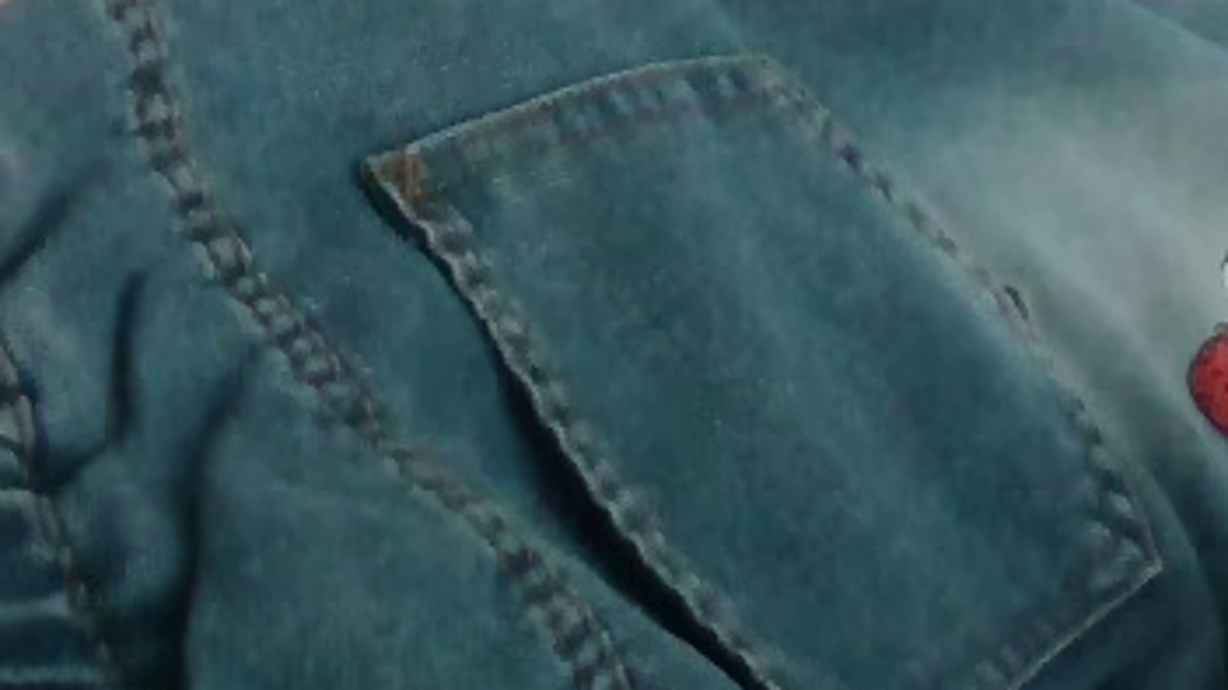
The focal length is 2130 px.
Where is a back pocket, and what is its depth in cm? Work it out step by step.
Location: (809, 415)
Endpoints: (572, 91), (1019, 684)
Apparent size = √((1019 - 572)² + (684 - 91)²) = 743 px
Physical size ≈ 12.0 cm
Depth = focal length · physical size / apparent size = 2130 · 12.0 / 743 = 34.4 cm
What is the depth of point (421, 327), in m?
0.31
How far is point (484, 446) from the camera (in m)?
0.31
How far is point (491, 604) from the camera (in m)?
0.27
